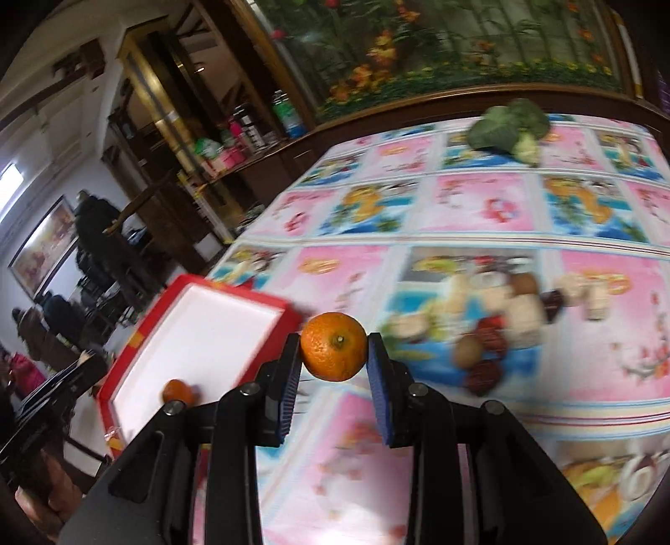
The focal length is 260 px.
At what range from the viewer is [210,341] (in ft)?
0.846

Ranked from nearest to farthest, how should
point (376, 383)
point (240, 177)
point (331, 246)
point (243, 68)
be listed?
point (376, 383) → point (331, 246) → point (243, 68) → point (240, 177)

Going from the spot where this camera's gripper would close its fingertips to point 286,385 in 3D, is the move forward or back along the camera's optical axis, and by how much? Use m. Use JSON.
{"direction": "back", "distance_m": 0.050}

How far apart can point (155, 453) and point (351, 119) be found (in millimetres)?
1354

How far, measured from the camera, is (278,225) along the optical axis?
40.4 centimetres

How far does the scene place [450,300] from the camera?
17.8 centimetres

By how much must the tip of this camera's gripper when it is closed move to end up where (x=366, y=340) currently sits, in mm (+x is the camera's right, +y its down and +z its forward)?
(14, -8, -15)

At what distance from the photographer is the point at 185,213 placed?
8.393ft

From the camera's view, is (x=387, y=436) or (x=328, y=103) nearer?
(x=387, y=436)

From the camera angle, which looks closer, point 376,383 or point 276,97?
point 376,383

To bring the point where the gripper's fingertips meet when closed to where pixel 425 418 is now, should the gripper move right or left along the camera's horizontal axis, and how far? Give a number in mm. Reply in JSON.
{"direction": "right", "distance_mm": 26}

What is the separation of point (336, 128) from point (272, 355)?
1.299 meters

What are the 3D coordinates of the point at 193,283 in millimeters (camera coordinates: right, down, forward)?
(-217, 11, 362)

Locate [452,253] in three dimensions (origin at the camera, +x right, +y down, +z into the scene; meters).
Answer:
(0.105, -0.021, 0.208)

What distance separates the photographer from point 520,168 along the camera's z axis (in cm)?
24.6

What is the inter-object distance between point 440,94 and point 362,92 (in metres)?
0.396

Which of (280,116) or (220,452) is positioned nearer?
(220,452)

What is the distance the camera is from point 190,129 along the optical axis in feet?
5.133

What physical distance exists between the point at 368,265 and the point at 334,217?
0.416 feet

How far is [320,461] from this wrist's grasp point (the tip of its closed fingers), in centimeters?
8.1

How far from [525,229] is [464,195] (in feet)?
0.303

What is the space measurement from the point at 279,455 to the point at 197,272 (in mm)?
1171

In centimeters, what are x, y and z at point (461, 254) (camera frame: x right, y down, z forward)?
(11.1, -1.9, 20.2)

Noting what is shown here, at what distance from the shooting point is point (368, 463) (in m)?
0.122

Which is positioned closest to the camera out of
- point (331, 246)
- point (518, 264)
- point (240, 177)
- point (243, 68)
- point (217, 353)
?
point (518, 264)

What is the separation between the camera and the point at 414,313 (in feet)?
0.610

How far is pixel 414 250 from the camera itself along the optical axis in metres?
0.234
